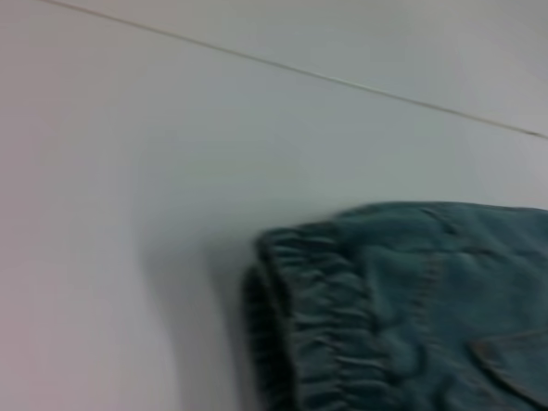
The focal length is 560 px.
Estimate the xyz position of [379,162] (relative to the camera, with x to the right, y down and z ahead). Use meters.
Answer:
(0.070, -0.028, 0.378)

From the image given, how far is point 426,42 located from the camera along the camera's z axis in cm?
54.3

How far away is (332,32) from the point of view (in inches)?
18.20

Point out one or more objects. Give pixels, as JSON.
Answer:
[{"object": "ruffled waist", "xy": [323, 331]}]

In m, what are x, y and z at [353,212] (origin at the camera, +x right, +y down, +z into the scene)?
(0.046, 0.004, 0.325)

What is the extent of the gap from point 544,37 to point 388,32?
1.086ft

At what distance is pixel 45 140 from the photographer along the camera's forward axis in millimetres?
258

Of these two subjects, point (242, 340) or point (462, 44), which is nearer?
point (242, 340)

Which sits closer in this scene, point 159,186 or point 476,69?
point 159,186

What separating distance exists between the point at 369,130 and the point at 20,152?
0.765ft

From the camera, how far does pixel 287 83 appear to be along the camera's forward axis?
38.4 centimetres

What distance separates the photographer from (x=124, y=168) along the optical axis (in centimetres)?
27.0

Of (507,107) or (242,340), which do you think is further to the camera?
(507,107)

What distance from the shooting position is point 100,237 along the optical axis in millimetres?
242

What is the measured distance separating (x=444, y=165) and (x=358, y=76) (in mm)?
94

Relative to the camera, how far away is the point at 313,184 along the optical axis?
0.33m

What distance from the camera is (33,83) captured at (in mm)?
276

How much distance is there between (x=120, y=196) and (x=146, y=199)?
0.01 metres
